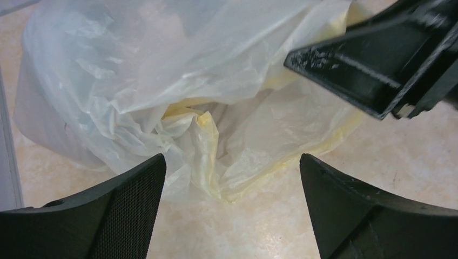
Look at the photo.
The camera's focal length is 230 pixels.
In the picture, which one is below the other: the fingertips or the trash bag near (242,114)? the fingertips
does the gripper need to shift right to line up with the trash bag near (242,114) yes
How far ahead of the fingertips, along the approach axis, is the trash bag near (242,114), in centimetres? 21.3
